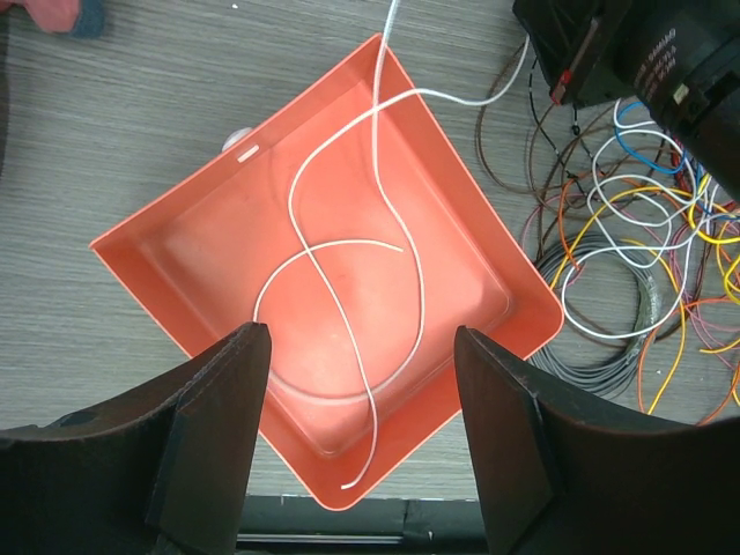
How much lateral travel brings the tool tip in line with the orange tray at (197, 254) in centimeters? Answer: left by 10.5 cm
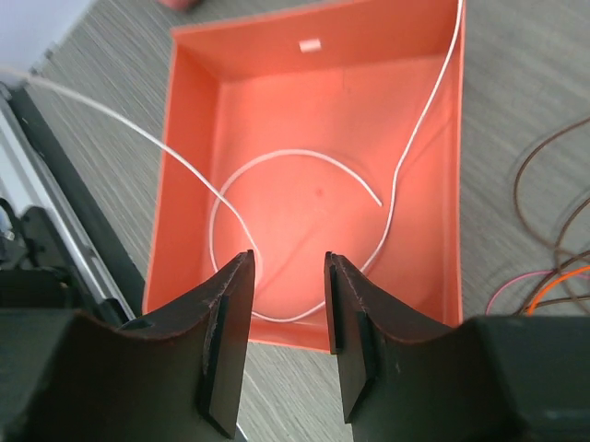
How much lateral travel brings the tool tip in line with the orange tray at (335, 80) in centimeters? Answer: right by 3.1 cm
